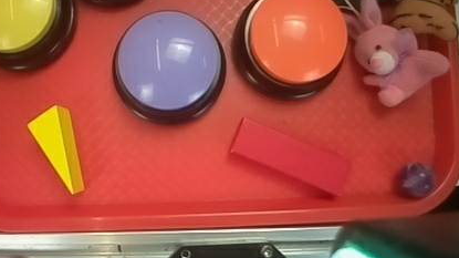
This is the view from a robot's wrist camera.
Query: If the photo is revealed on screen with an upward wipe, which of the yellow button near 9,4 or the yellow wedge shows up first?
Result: the yellow wedge
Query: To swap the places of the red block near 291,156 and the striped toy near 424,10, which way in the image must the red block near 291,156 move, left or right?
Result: right
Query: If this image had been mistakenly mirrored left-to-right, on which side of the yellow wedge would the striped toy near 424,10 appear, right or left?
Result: left
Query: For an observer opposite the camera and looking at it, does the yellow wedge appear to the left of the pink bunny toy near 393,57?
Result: no
